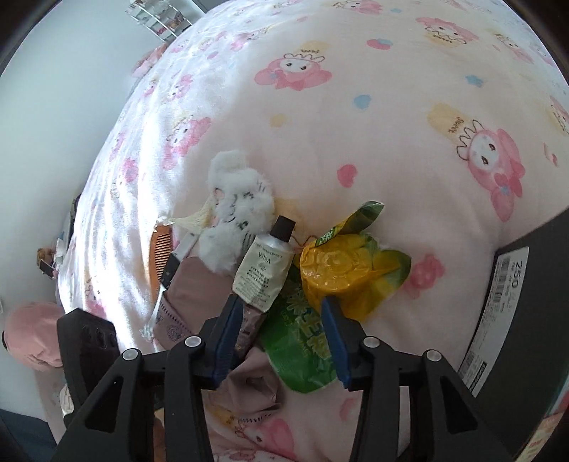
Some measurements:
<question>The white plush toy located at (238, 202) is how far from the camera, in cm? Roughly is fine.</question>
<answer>~16 cm</answer>
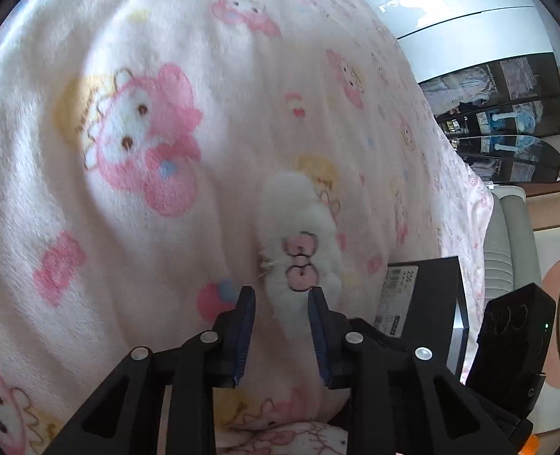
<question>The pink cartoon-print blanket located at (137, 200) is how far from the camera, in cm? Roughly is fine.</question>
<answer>~9 cm</answer>
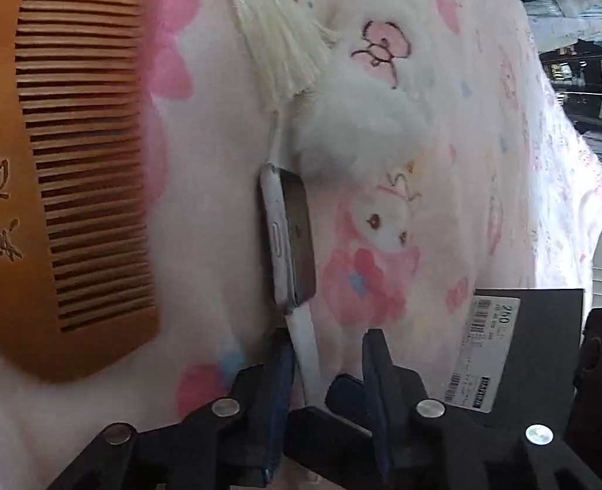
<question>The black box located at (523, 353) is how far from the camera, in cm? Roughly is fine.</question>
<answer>~23 cm</answer>
